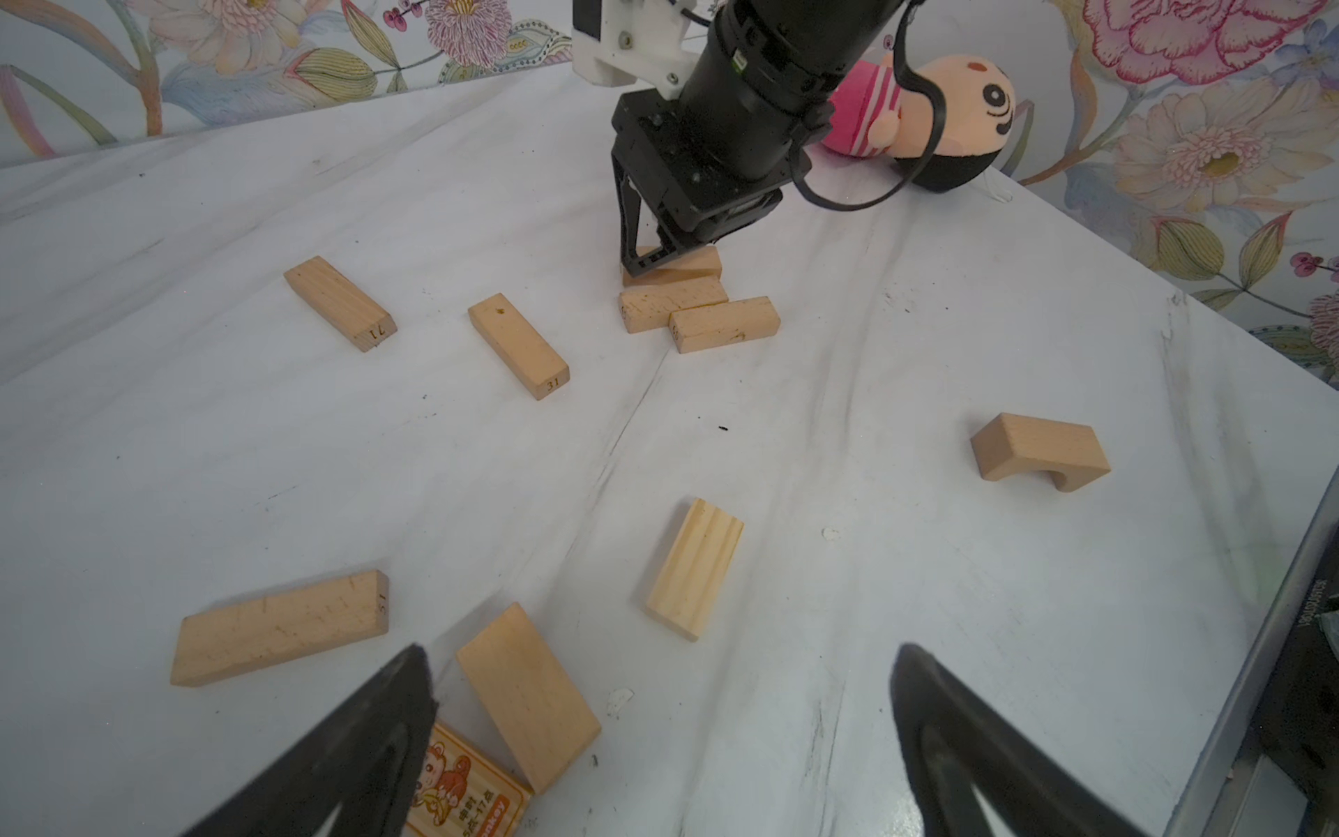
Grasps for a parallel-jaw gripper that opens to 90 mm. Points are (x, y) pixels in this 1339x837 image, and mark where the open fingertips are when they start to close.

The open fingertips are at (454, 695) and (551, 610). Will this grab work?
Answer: Yes

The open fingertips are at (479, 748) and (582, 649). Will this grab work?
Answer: Yes

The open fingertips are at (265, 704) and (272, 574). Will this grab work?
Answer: Yes

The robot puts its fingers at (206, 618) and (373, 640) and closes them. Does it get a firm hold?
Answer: No

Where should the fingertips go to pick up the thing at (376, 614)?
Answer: [[288, 691], [301, 573]]

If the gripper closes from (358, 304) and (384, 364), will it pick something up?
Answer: No

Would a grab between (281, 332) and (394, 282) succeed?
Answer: Yes

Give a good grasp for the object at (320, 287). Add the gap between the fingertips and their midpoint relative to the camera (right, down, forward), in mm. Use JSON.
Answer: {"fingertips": [[306, 329], [375, 288]], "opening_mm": 48, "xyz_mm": [-209, -60, 307]}

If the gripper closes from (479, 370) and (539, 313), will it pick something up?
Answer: Yes

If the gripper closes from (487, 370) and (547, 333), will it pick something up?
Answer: Yes

